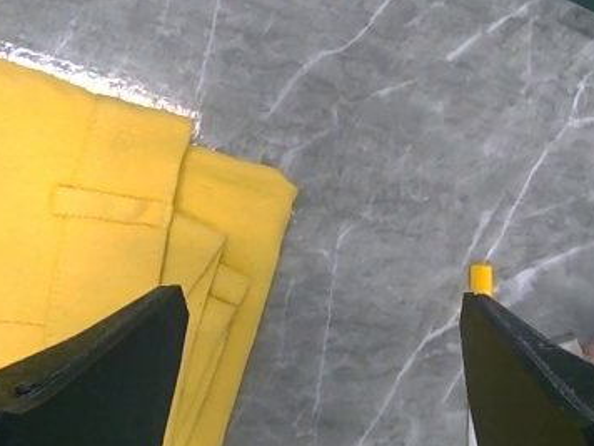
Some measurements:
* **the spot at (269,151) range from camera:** 32.4 centimetres.
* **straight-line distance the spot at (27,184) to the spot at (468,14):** 23.4 centimetres.
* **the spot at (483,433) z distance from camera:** 12.1 centimetres.
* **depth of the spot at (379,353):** 34.4 centimetres.
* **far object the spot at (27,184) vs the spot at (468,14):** The spot at (468,14).
